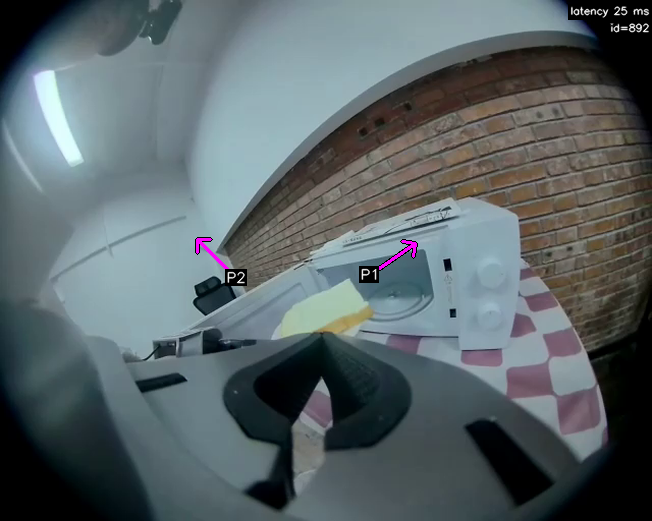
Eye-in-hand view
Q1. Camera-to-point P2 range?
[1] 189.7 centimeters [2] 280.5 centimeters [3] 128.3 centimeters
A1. [1]

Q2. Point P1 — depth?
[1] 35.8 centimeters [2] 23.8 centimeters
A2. [2]

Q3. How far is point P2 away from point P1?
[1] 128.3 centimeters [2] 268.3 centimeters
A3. [2]

